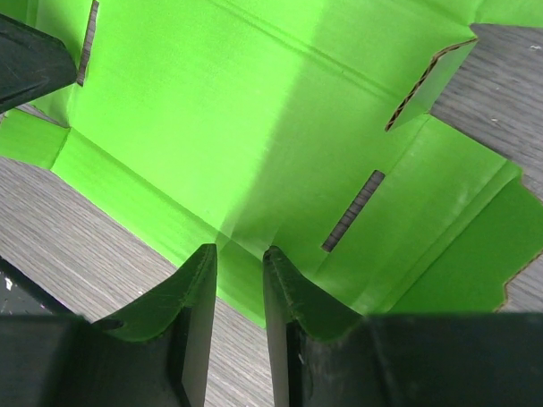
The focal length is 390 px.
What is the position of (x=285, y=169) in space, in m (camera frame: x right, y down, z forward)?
(0.005, -0.012, 0.135)

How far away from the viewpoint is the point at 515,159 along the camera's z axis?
11.1cm

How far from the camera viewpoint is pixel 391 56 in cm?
11.1

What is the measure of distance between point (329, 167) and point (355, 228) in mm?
22

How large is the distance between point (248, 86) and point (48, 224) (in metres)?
0.139

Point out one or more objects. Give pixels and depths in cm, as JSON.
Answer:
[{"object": "paper box", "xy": [247, 105], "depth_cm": 13.2}]

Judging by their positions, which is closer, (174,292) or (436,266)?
(174,292)

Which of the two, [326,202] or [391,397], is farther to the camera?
[326,202]

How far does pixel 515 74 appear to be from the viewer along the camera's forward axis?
0.344 ft

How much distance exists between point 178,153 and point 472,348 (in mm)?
131

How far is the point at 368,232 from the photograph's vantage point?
131mm

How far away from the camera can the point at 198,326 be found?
0.305 ft

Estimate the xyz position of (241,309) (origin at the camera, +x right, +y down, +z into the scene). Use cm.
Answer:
(-1.3, 4.4, 16.2)

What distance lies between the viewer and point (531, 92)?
0.344ft

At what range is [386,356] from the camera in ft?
0.110

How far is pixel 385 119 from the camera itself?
117mm

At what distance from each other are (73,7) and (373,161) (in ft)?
0.416

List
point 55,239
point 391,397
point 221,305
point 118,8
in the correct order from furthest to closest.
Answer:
1. point 55,239
2. point 221,305
3. point 118,8
4. point 391,397
